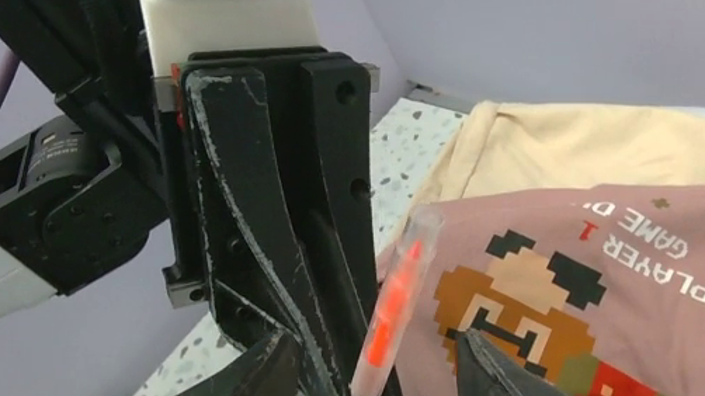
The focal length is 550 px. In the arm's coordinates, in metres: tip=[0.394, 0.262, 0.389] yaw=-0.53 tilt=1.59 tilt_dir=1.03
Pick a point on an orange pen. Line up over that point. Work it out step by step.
Orange pen: pixel (416, 246)
Where the gripper would land: (373, 341)
Gap right in the image: about 0.023 m
Gap up in the image: about 0.006 m
Image right, in the arm's axes = (cos(yaw), sin(yaw)) = (cos(-0.53), sin(-0.53)) = (0.863, -0.506)
Image up, in the arm's axes = (-sin(yaw), cos(yaw)) = (0.506, 0.863)
Move = gap right * image right + gap up * image up = 0.023 * (0.863, -0.506) + 0.006 * (0.506, 0.863) = (0.023, -0.006) m
New position = tip + move = (0.394, 0.262) + (0.023, -0.006) = (0.417, 0.256) m
Length of the move = sqrt(0.023^2 + (-0.006)^2) = 0.024 m
Already lined up (within 0.02 m)? 0.024 >= 0.02, so no
